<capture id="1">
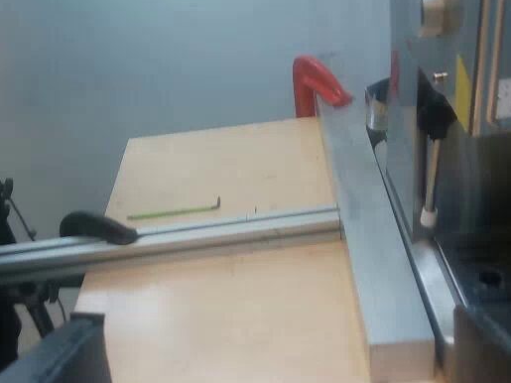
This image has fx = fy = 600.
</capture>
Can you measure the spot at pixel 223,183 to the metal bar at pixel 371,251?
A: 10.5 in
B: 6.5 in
A
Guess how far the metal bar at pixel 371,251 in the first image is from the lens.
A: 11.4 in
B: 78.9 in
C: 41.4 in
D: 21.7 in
D
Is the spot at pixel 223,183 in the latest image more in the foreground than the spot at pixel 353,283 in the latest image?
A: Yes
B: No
B
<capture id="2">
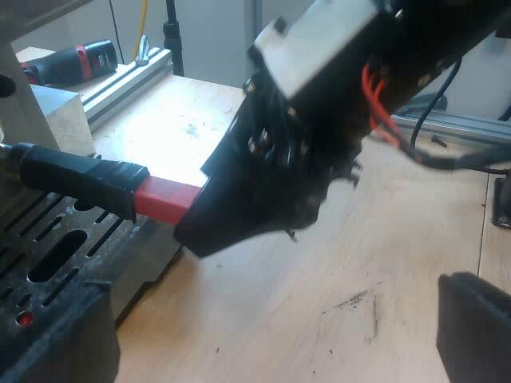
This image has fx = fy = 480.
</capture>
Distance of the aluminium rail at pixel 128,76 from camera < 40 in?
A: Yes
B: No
A
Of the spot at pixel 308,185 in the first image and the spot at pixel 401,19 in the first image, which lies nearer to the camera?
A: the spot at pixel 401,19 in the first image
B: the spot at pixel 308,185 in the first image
A
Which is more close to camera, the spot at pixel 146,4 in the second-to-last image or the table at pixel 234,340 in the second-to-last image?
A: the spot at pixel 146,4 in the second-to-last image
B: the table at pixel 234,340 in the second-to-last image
B
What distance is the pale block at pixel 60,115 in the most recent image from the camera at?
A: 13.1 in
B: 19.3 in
B
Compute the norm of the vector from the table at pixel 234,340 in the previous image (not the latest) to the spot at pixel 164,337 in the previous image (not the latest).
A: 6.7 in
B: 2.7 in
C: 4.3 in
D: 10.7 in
B
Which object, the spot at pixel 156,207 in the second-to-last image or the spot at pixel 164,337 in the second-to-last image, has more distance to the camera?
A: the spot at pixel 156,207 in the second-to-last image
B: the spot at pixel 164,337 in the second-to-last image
A
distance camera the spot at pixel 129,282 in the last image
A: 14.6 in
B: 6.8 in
A
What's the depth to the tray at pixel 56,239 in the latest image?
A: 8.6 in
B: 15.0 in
B
